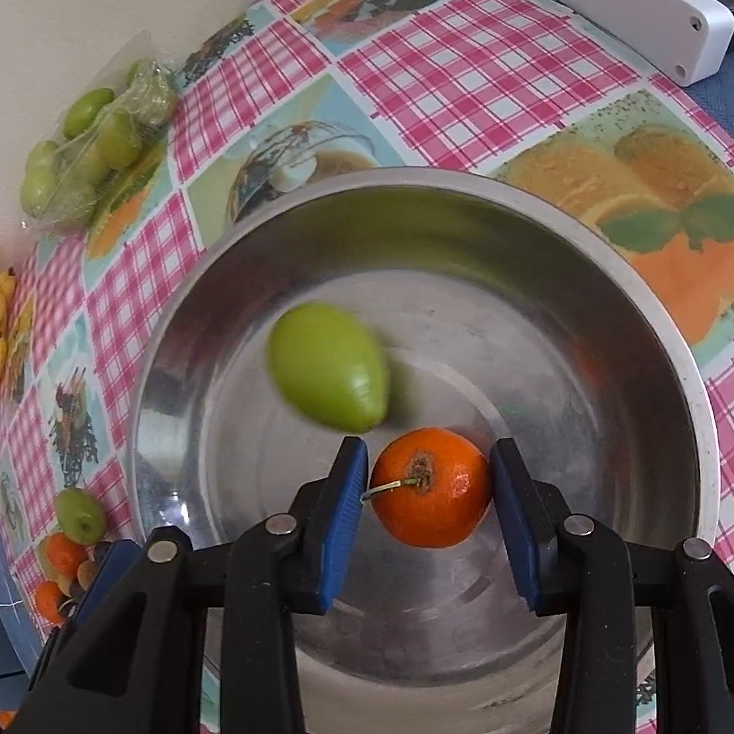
For the tangerine, the width is 3 cm.
The range from the camera to the tangerine is 10 cm.
